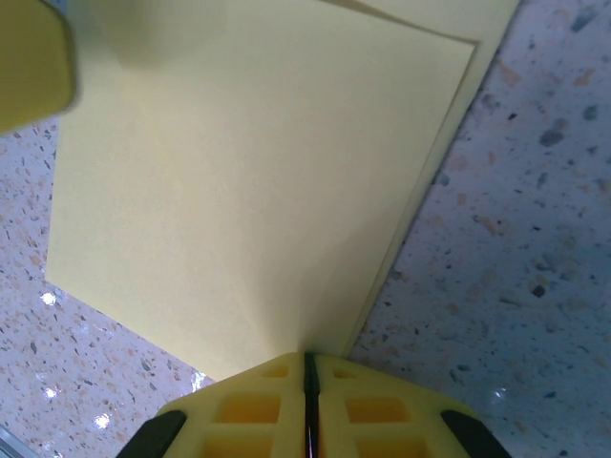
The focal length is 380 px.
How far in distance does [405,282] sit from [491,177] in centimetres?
2.6

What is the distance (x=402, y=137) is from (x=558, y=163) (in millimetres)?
26

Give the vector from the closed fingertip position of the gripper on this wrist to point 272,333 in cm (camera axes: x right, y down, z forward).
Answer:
(-1.0, -0.9, 0.1)

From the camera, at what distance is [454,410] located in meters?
0.06

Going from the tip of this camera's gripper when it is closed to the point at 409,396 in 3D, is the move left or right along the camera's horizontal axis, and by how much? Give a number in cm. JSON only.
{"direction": "right", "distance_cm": 1.7}

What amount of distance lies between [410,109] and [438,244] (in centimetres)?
2.6

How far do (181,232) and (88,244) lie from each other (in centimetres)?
3.8

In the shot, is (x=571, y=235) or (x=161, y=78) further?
(x=161, y=78)

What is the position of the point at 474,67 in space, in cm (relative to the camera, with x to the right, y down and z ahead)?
(2.8, -2.7, 6.1)

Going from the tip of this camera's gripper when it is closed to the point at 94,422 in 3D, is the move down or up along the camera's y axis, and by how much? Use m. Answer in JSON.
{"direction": "down", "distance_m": 0.038}

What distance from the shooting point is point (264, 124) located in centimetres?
7.8

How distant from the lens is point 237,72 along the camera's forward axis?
77 mm

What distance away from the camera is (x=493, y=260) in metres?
0.07

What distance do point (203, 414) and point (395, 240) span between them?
0.05 meters

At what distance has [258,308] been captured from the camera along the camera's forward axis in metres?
0.09

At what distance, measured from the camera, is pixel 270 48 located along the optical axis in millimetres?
73

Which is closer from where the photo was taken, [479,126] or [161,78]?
[479,126]

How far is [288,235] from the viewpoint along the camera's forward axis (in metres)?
0.08

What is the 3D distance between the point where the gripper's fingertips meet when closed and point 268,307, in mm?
19

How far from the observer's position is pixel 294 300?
0.09m

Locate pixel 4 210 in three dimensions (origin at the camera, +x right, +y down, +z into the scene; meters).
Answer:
(-0.102, -0.008, 0.124)

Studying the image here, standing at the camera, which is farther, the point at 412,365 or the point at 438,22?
the point at 412,365

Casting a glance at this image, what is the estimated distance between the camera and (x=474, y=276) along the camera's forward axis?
7.1 cm

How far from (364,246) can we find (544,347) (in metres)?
0.04

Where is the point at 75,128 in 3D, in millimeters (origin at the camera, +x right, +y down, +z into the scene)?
(-63, -28, 100)
